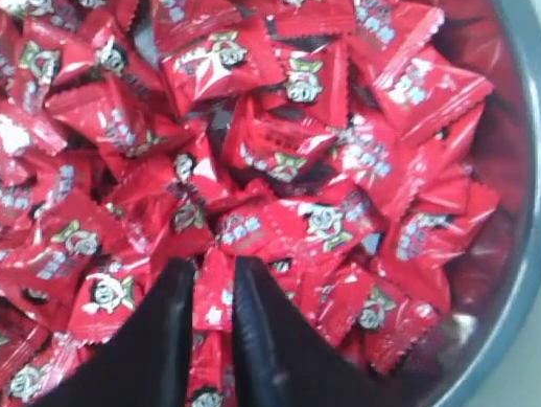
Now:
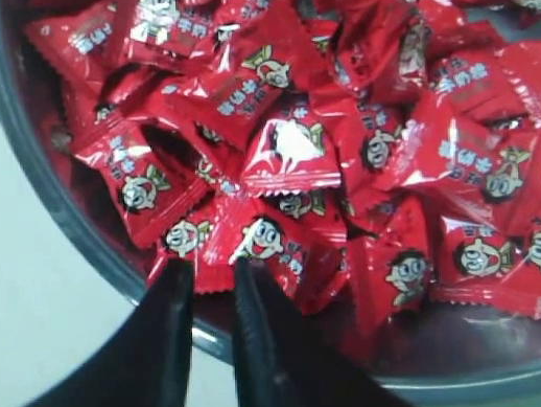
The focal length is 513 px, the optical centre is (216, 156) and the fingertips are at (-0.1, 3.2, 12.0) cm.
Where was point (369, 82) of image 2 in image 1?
[154, 250]
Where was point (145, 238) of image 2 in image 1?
out of view
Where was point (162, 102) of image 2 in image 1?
out of view
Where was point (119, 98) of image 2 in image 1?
out of view
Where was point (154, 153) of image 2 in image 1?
out of view
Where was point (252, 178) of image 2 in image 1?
[78, 327]
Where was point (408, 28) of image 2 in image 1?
[177, 209]
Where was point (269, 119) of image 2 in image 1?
[88, 275]
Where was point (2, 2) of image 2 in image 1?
out of view
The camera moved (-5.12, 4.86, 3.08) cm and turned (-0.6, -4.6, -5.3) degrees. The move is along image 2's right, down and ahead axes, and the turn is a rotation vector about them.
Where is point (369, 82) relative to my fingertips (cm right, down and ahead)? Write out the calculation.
Same point in image 1: (154, 250)
Lens distortion: small
Corrected for the turn = (154, 250) rotated by (0.6, 4.6, 5.3) degrees = (187, 240)
Shift in x = 187 - 369 = -182 px
Pixels from centre = 187 - 216 = -29 px
Depth = (focal length × move right - pixels from centre × move ahead) / shift = (513 × (-5.12) - (-29) × 3.08) / (-182) = (-2626.56 - (-89.32)) / (-182) = -2537.24 / (-182) = 13.9 cm
Right of the camera = (x - centre x) × depth / focal length = (369 - 216) × 13.9 / 513 = 4.1 cm
Down from the camera = (y - centre y) × depth / focal length = (82 - 156) × 13.9 / 513 = -2.0 cm
From the fingertips = (right, down, depth) - fingertips = (4.1, -2.0, 13.9) - (-0.1, 3.2, 12.0) = (4.2, -5.2, 1.9) cm
Between the fingers? no
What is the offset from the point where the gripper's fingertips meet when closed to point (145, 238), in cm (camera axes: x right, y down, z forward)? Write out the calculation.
Same point in image 1: out of view, so can't triangulate
Estimated depth ≈ 16.6 cm
Right of the camera = (x - centre x) × depth / focal length = (145 - 216) × 16.6 / 513 = -2.3 cm
Down from the camera = (y - centre y) × depth / focal length = (238 - 156) × 16.6 / 513 = 2.7 cm
From the fingertips = (right, down, depth) - fingertips = (-2.3, 2.7, 16.6) - (-0.1, 3.2, 12.0) = (-2.2, -0.5, 4.6) cm
Between the fingers? no
